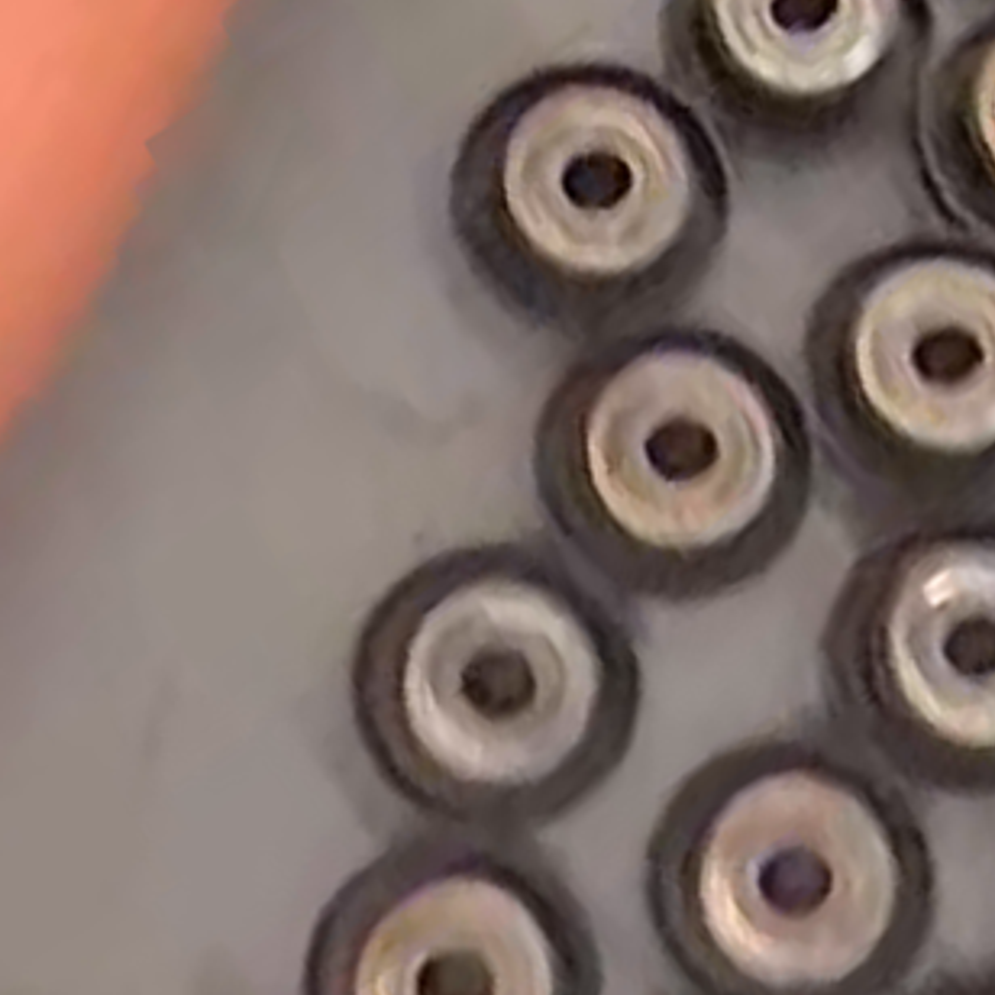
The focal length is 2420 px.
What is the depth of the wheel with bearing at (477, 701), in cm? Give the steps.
Endpoints: (350, 679), (639, 679)
Physical size ~ 3.3 cm
Size in pixels = 639 - 350 = 289 px
Distance = focal length * physical size / size in pixels = 2420 * 3.3 / 289 = 27.6 cm
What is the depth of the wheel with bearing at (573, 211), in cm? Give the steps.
Endpoints: (450, 194), (729, 194)
Physical size ~ 3.3 cm
Size in pixels = 729 - 450 = 279 px
Distance = focal length * physical size / size in pixels = 2420 * 3.3 / 279 = 28.6 cm
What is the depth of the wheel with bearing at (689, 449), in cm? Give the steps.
Endpoints: (536, 464), (810, 464)
Physical size ~ 3.2 cm
Size in pixels = 810 - 536 = 274 px
Distance = focal length * physical size / size in pixels = 2420 * 3.2 / 274 = 28.3 cm
